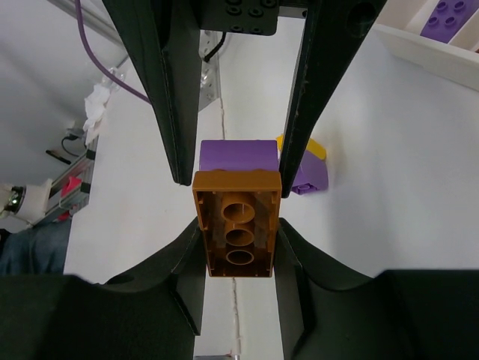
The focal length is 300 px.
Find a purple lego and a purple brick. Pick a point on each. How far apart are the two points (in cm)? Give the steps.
Purple lego: pixel (233, 155), depth: about 11.8 cm
Purple brick: pixel (311, 179), depth: about 31.9 cm
Offset across the image: about 7.7 cm
Depth offset = 31.9 - 11.8 = 20.1 cm
Distance = sqrt(offset across the image^2 + depth offset^2) = sqrt(7.7^2 + 20.1^2) = 21.5 cm
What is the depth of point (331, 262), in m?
0.090
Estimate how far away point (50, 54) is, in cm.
97.4
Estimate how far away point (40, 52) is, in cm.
96.4
